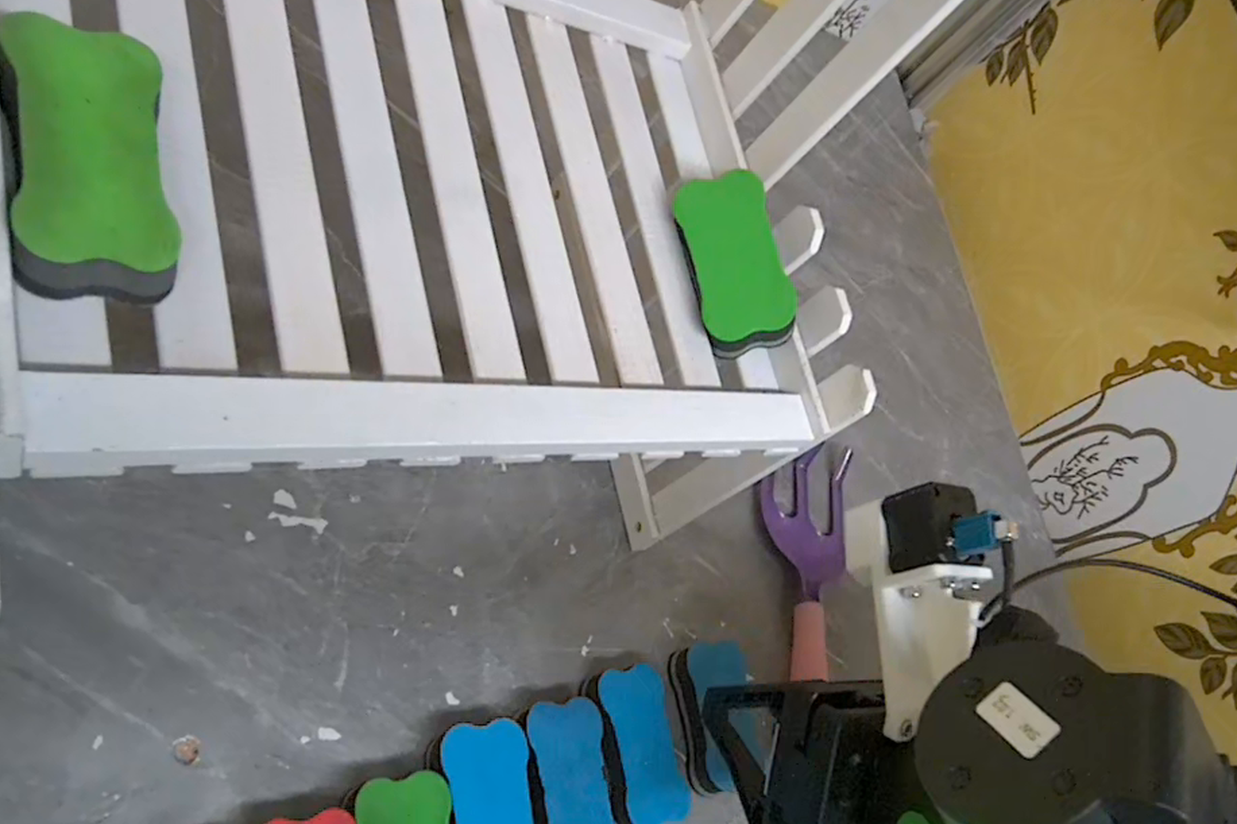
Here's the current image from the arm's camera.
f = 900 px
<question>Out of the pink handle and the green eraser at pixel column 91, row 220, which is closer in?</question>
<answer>green eraser</answer>
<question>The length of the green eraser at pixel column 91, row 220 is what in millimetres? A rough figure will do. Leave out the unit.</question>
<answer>72</answer>
